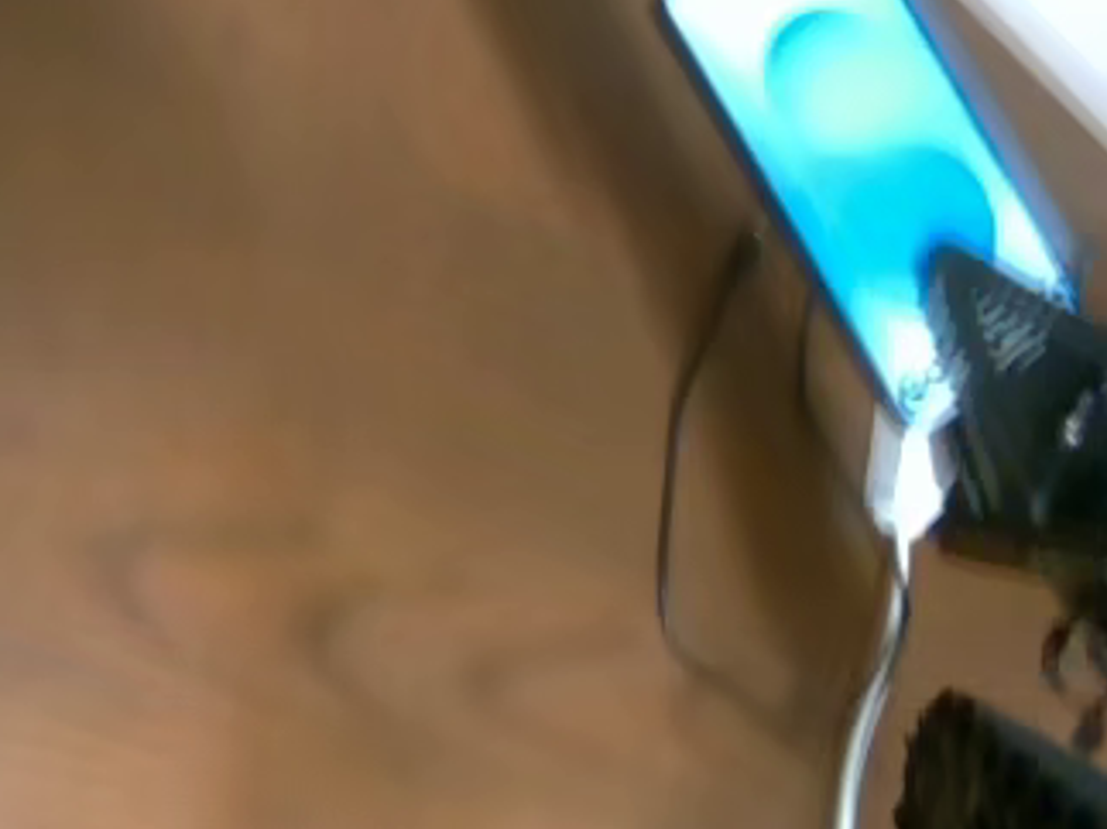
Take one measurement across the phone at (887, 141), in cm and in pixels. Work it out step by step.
True span ≈ 7.0 cm
Opposite edges: (771, 210), (963, 97)
Span in pixels = sqrt((963 - 771)^2 + (210 - 97)^2) = 223 px
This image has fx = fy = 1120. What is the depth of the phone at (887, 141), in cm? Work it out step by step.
Distance = focal length * true span / span in pixels = 1120 * 7.0 / 223 = 35.2 cm
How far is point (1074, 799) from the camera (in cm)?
7.5
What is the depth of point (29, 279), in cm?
41.0
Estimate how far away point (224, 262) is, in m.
0.455
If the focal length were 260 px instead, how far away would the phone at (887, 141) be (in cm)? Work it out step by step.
Distance = focal length * true span / span in pixels = 260 * 7.0 / 223 = 8.2 cm
